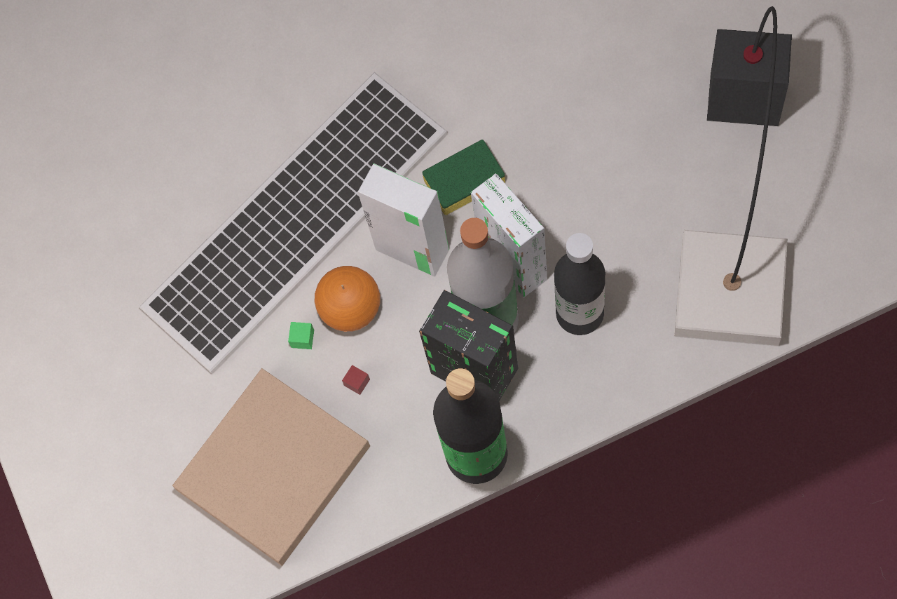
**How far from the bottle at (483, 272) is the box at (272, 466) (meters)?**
0.37 metres

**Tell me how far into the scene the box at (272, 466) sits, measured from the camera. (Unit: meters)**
2.13 metres

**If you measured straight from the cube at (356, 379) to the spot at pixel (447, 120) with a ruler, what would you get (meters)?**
0.37 metres

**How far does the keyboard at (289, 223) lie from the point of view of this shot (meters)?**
2.24 metres

